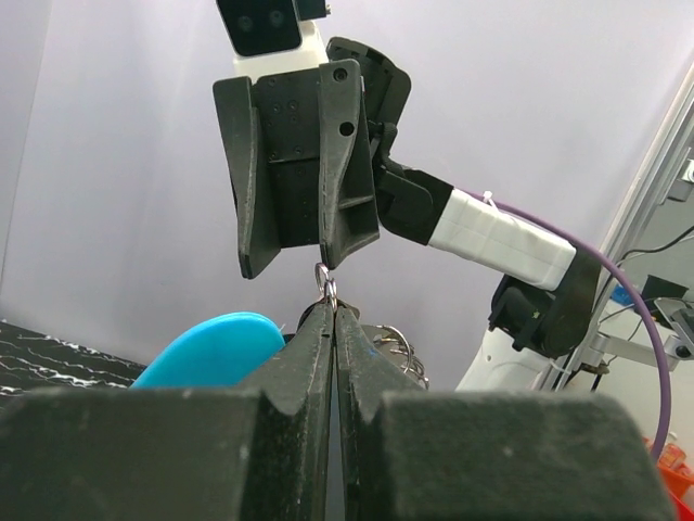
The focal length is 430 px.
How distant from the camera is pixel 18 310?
808 mm

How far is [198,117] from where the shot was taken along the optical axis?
707 millimetres

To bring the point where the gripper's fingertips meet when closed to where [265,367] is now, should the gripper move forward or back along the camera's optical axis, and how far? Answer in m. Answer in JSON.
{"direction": "back", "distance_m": 0.060}

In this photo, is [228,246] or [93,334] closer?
[228,246]

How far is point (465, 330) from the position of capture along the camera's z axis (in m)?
0.794

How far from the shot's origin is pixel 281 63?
10.05 inches

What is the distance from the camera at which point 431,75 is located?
0.695 m

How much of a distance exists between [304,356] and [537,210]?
0.746m

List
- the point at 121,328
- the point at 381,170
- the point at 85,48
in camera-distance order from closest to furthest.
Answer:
1. the point at 381,170
2. the point at 85,48
3. the point at 121,328

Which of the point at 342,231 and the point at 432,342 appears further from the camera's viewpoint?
the point at 432,342

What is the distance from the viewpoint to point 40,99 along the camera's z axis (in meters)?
0.717

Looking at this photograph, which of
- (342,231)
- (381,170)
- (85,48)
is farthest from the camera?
(85,48)

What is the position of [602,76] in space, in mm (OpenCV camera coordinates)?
(432, -307, 689)

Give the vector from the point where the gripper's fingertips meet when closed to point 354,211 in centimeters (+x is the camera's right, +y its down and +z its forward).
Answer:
(1.0, -4.8, 9.5)

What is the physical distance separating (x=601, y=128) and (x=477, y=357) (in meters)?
0.472

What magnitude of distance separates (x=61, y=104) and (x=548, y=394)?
0.887 m

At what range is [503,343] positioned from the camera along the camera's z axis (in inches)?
19.65

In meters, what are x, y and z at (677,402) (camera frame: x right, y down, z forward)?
(1.898, 0.774, 2.355)

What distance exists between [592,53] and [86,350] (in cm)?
100.7

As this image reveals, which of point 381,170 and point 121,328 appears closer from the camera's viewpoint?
point 381,170

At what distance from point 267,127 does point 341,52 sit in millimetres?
111

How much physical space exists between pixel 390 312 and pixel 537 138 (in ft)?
1.286

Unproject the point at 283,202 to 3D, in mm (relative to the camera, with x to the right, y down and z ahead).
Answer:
(-33, -37, 253)

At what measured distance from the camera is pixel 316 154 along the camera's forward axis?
246mm

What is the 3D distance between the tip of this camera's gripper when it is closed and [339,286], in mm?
628

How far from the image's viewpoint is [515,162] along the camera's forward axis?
2.373 feet

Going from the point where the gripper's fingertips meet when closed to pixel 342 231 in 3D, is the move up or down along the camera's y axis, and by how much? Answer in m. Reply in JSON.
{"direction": "up", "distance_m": 0.034}
